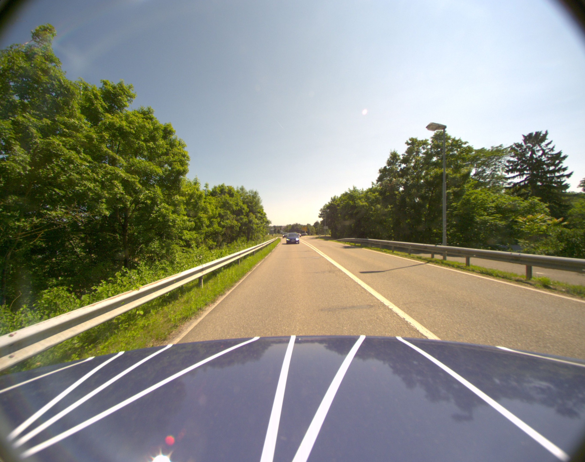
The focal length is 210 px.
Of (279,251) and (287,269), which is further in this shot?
(279,251)

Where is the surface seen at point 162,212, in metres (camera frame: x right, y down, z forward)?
(-5.60, -0.88, 8.76)

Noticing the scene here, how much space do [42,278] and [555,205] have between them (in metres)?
69.9

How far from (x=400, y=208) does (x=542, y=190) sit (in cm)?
4565

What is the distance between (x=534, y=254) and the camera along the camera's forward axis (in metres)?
10.3

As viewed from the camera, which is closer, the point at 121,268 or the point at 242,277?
the point at 242,277

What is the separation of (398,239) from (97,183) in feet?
81.8

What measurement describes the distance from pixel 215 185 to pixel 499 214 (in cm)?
2978

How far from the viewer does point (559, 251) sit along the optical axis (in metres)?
9.68

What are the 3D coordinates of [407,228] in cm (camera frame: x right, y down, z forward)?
(1152, -51, 2089)

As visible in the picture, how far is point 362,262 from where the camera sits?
34.0 ft

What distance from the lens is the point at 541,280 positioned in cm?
725

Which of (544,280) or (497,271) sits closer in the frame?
(544,280)

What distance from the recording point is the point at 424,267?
8478 mm

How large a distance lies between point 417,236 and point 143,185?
68.8 feet

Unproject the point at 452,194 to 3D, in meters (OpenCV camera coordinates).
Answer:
(12.47, -3.07, 16.16)

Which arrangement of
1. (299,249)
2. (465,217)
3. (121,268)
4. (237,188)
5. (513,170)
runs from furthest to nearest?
(513,170) > (237,188) > (299,249) > (465,217) > (121,268)

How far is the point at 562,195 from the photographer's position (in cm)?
3858

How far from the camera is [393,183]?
18652mm

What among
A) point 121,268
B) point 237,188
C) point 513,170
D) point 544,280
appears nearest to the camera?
point 544,280

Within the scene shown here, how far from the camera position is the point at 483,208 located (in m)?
14.1

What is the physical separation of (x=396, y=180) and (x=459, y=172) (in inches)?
208

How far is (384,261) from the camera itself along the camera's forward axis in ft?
34.8
